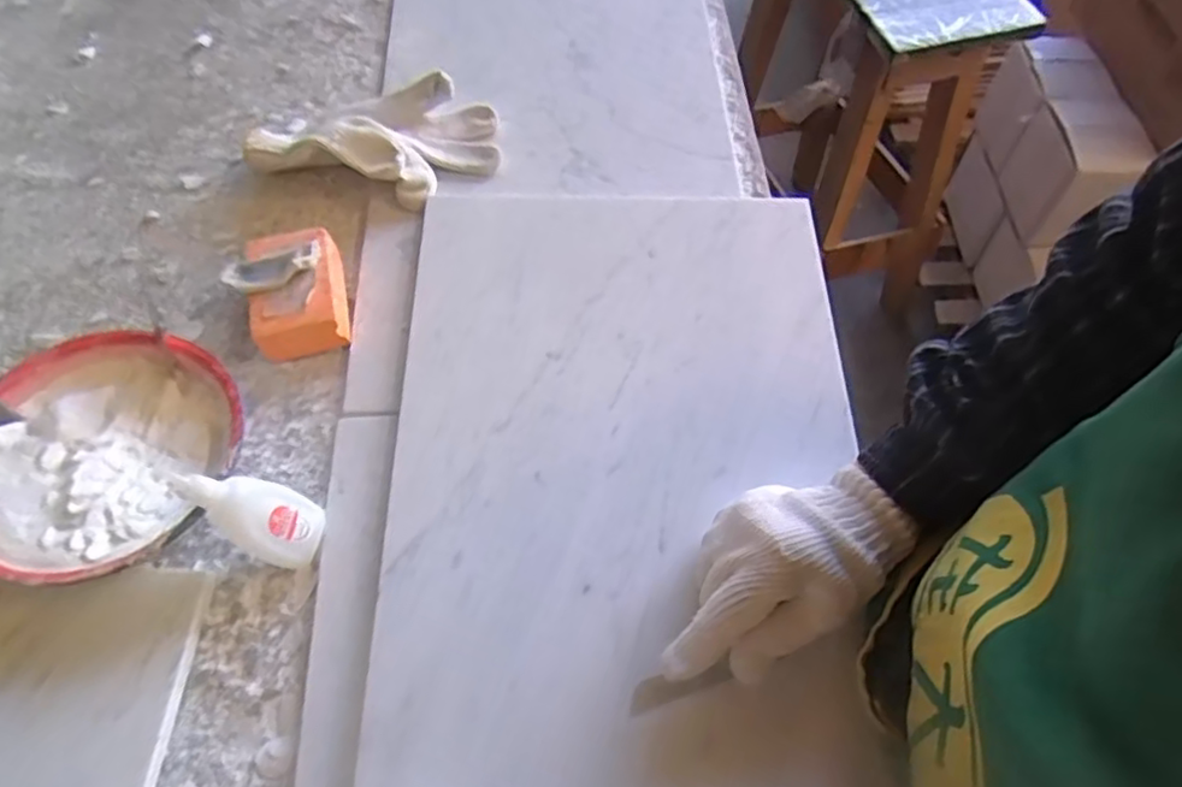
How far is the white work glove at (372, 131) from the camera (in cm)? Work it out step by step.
Edge pixels: (271, 173), (486, 104)
Real span: about 18.1 cm
Apparent span = sqrt((486 - 271)^2 + (173 - 104)^2) = 226 px
Focal length: about 720 px
Depth = focal length * real span / apparent span = 720 * 18.1 / 226 = 57.7 cm
